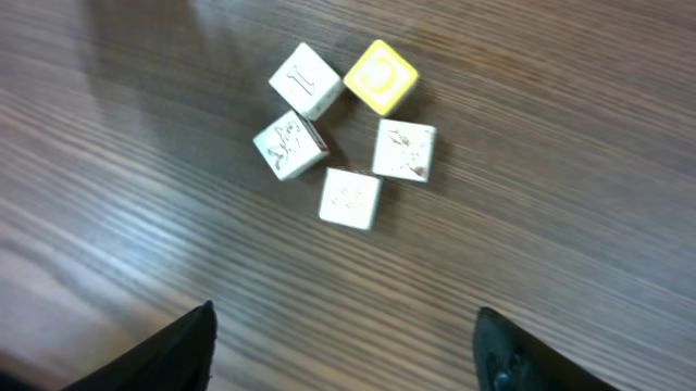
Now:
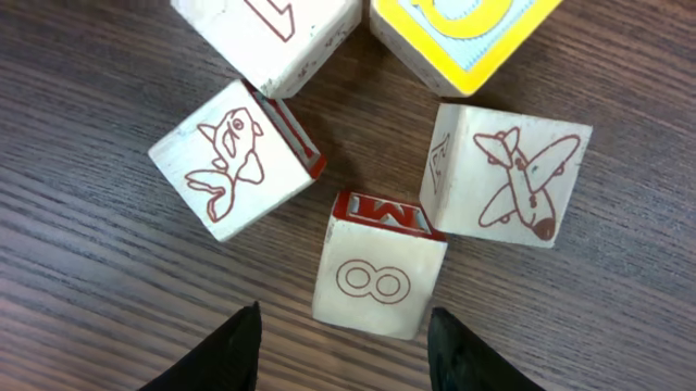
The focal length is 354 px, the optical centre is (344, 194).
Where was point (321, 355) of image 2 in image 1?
[326, 263]
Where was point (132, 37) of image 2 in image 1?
[243, 94]
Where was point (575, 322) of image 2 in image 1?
[466, 241]
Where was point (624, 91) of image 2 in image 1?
[472, 117]
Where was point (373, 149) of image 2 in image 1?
[353, 145]
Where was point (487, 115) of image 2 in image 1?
[392, 122]
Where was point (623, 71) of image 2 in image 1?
[470, 107]
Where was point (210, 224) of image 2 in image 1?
[276, 171]
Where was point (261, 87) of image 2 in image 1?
[301, 113]
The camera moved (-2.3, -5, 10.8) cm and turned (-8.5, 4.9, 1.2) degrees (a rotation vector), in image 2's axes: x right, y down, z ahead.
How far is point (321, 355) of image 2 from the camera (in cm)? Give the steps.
In image 1: (326, 263)
Lens distortion: small
With the camera's turn undone = (326, 263) rotated by (8.5, -4.9, -1.2) degrees = (297, 211)
Disparity in y = 211 - 355 = -144 px
Pixels from centre = 211 - 194 = 17 px
Depth = (focal length · move down - pixels from centre · move ahead) / disparity = (354 · (-5) - 17 · 10.8) / (-144) = (-1770 - 183.6) / (-144) = -1953.6 / (-144) = 13.6 cm
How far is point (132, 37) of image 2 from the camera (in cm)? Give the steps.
In image 1: (243, 94)
Lens distortion: small
With the camera's turn undone = (243, 94) rotated by (8.5, -4.9, -1.2) degrees = (200, 33)
Disparity in x = 200 - 132 = 68 px
Pixels from centre = 200 - 344 = -144 px
Depth = (focal length · move right - pixels from centre · move ahead) / disparity = (354 · (-2.3) - (-144) · 10.8) / 68 = (-814.2 - (-1555.2)) / 68 = 741 / 68 = 10.9 cm
